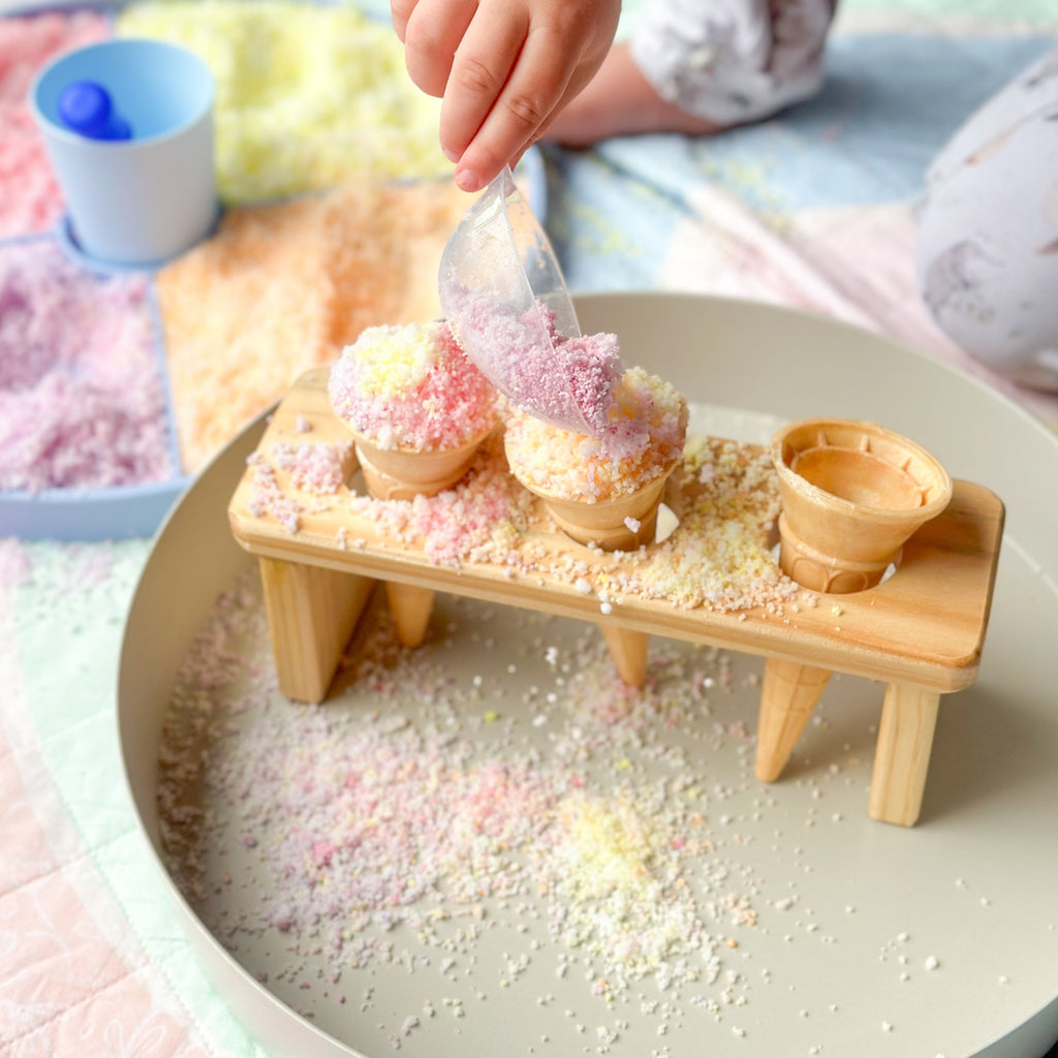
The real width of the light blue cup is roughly 7.0 centimeters.
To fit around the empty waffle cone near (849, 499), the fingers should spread 5.1 centimeters.
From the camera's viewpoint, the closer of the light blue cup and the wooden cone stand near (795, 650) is the wooden cone stand.
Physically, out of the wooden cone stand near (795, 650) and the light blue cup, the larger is the wooden cone stand.
